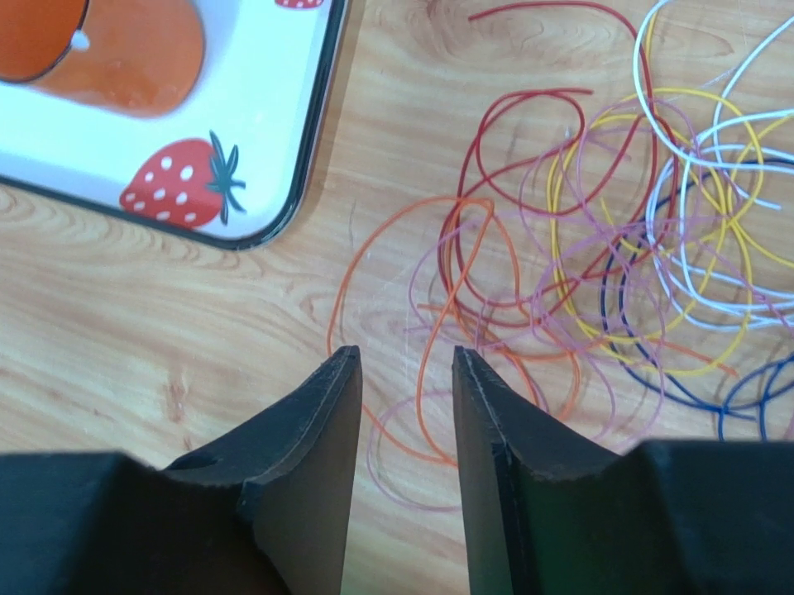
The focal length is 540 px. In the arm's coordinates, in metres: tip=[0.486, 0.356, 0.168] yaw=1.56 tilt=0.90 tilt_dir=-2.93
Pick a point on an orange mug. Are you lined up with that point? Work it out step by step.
Orange mug: at (106, 52)
Going straight down, the gripper lands at: (479, 324)
Gap right in the image ≈ -0.169 m
Gap up in the image ≈ 0.135 m
Image right, in the arm's axes = (cos(yaw), sin(yaw)) = (cos(1.56), sin(1.56)) = (0.011, 1.000)
Image up, in the arm's axes = (-sin(yaw), cos(yaw)) = (-1.000, 0.011)
Move = gap right · image right + gap up · image up = -0.169 · (0.011, 1.000) + 0.135 · (-1.000, 0.011) = (-0.137, -0.168) m
New position = tip + move = (0.486, 0.356) + (-0.137, -0.168) = (0.349, 0.188) m
Distance to move = √((-0.137)² + (-0.168)²) = 0.217 m
Lined up (within 0.02 m)? 0.217 ≥ 0.02, so no
